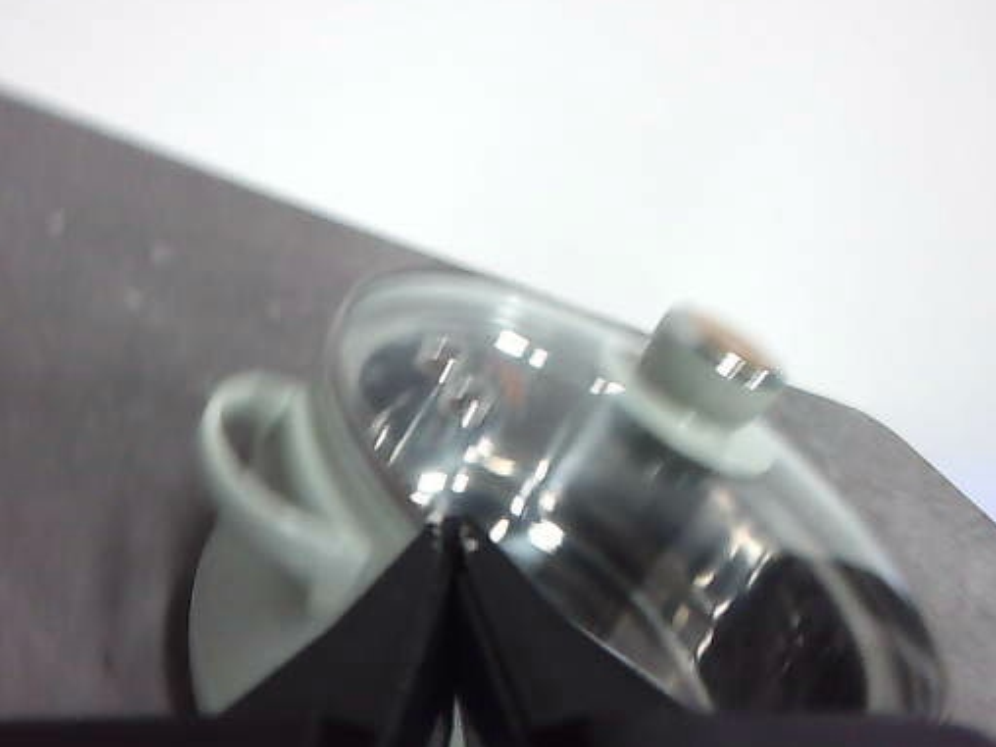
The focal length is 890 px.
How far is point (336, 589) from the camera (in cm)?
23.1
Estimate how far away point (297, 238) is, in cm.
74.8
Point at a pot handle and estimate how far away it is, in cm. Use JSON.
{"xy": [326, 559], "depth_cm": 22.8}
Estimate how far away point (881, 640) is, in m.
0.333
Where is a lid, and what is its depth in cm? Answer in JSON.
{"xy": [679, 581], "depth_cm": 41.1}
